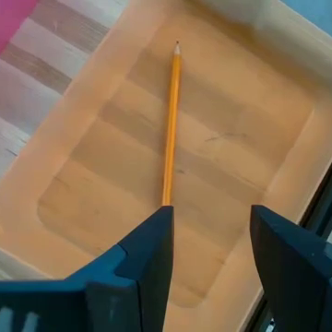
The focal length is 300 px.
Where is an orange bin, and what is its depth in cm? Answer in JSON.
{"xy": [320, 102], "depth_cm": 28.9}
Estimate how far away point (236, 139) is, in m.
0.281
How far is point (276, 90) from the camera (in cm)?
28.9
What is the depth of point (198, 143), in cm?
27.6
